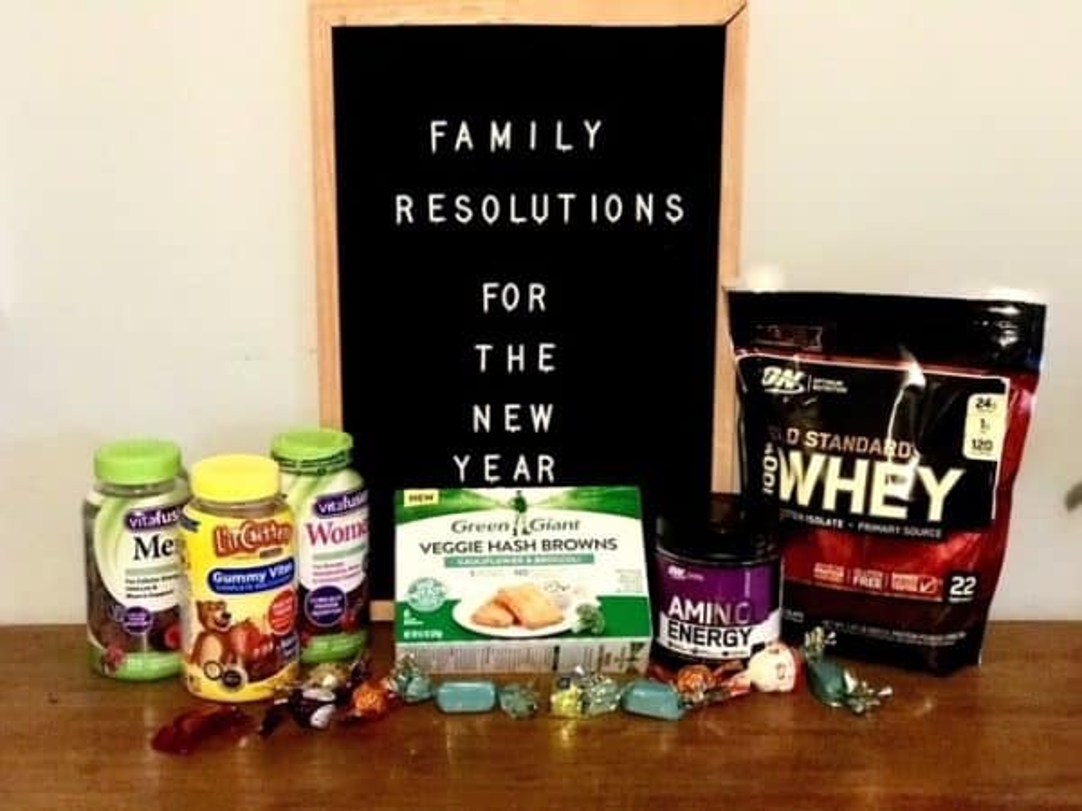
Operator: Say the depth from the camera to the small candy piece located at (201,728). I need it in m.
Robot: About 1.685 m
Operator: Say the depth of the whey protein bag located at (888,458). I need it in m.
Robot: About 1.776 m
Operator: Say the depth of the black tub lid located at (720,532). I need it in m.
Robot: About 1.772 m
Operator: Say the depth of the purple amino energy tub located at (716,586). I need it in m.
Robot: About 1.751 m
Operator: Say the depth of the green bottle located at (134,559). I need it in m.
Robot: About 1.741 m
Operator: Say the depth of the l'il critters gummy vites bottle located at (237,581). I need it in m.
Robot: About 1.699 m
